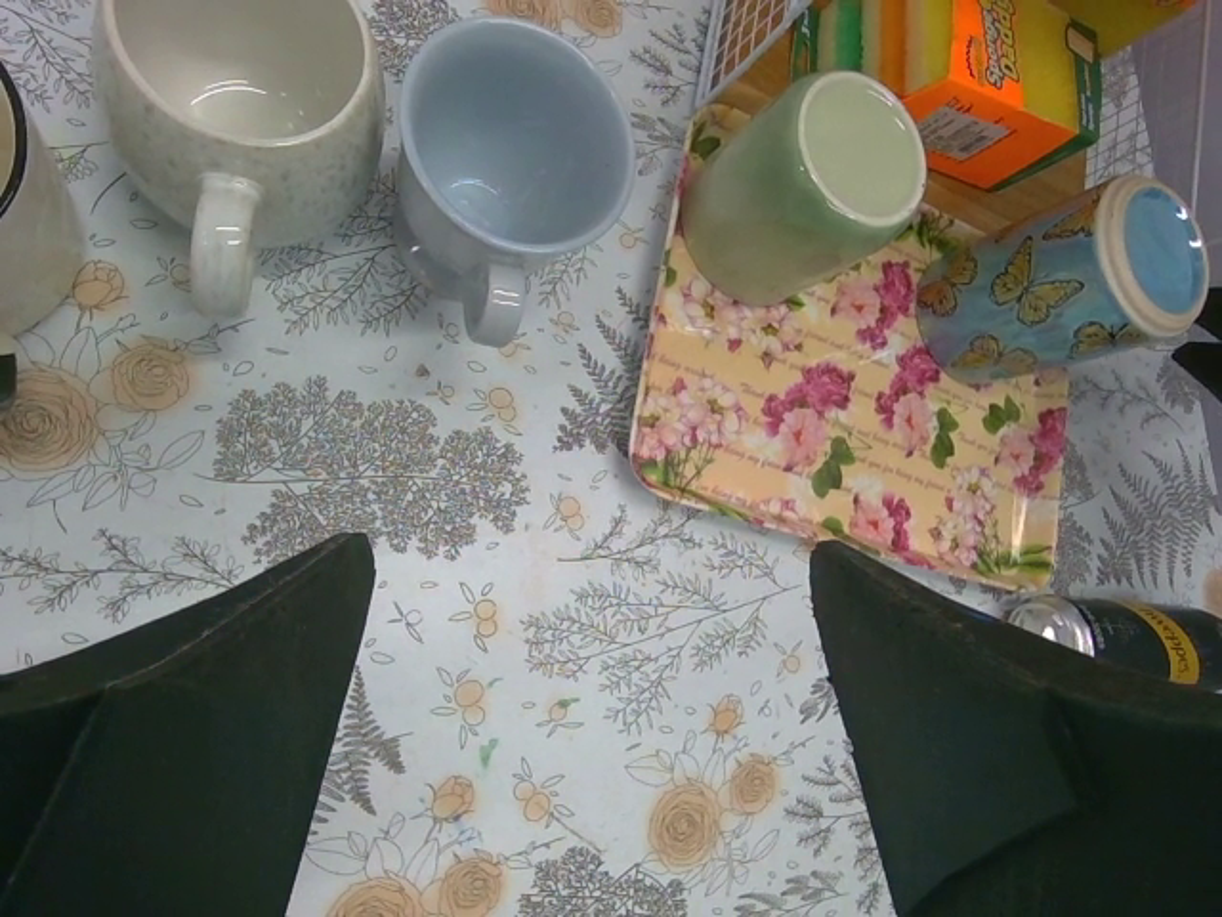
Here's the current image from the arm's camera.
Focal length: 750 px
If the green mug at (816, 186) were mistakenly moved to exactly where the cream mug at (243, 104) is, would it shift to the left or right? left
Drawing a vertical divider line midway between the green mug at (816, 186) and the cream mug at (243, 104), which side of it is the green mug at (816, 186) on, right or left? right
